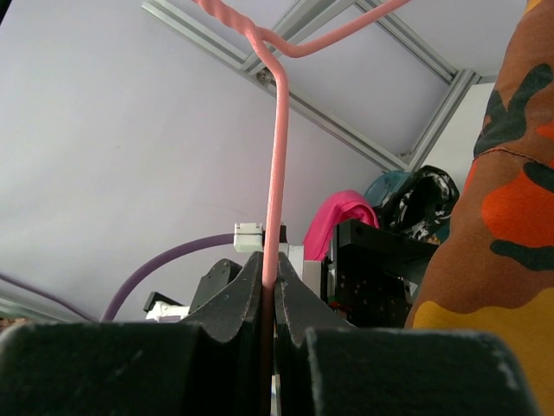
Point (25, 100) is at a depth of 67.7 centimeters.
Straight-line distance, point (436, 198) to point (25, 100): 81.5 centimeters.
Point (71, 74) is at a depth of 68.2 centimeters.
